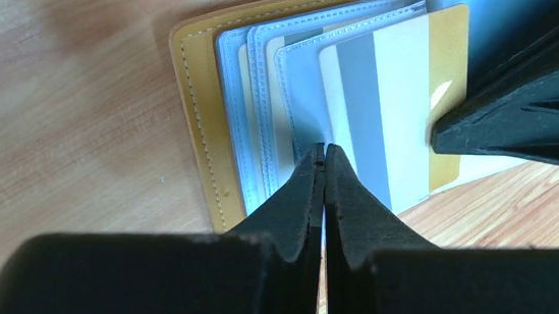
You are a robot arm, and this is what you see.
Operator: How far sideways must you move the gripper to be aligned with the credit card @ [397, 106] (m)? A rough figure will do.
Robot: 0.03 meters right
